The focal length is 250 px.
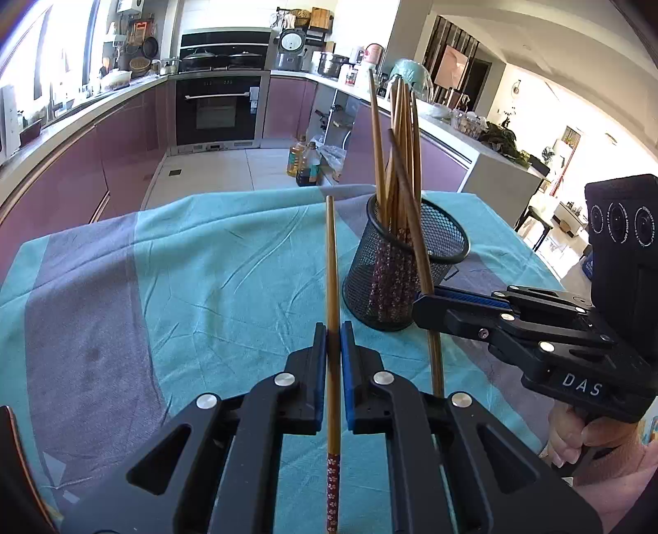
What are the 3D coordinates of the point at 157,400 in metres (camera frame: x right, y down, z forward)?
(-0.126, 0.097, 0.131)

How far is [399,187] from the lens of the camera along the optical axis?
0.649ft

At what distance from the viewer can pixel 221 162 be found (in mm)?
1871

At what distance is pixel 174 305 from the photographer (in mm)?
189

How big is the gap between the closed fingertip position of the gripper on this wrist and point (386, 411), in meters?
0.066

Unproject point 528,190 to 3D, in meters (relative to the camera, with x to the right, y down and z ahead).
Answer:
(0.893, -0.341, 0.856)

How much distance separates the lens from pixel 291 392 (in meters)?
0.074

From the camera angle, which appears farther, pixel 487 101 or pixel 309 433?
pixel 487 101

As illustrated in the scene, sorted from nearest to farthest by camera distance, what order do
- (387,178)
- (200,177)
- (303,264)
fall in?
1. (387,178)
2. (303,264)
3. (200,177)

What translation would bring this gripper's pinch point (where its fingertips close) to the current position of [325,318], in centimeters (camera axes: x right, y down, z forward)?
(-0.6, 1.2, 8.7)

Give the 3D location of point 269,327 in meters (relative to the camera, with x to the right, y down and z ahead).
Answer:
(-0.051, 0.051, 0.201)

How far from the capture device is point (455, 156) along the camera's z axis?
70.7 centimetres

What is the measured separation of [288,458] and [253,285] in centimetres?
15.2

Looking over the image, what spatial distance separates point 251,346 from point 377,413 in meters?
0.142

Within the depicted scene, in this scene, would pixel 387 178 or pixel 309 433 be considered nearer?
pixel 309 433

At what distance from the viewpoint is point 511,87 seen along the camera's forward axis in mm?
2838

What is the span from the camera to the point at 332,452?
9.2 cm

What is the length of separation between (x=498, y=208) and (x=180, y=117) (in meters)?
2.371

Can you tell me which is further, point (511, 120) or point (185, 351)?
point (511, 120)

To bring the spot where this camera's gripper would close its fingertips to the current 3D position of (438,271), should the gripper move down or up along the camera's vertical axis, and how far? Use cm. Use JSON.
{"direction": "up", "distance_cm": 3.1}

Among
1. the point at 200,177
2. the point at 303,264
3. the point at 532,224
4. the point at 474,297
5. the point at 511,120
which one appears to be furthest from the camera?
the point at 511,120

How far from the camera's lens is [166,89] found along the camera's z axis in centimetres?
136.0

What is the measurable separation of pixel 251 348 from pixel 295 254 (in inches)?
4.47

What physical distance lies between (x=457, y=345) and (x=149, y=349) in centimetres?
28.0

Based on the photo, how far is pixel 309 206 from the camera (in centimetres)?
32.2

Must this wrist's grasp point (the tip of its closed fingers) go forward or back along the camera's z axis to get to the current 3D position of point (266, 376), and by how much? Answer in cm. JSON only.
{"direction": "forward", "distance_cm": 4.0}

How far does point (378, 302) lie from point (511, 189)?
0.966 metres
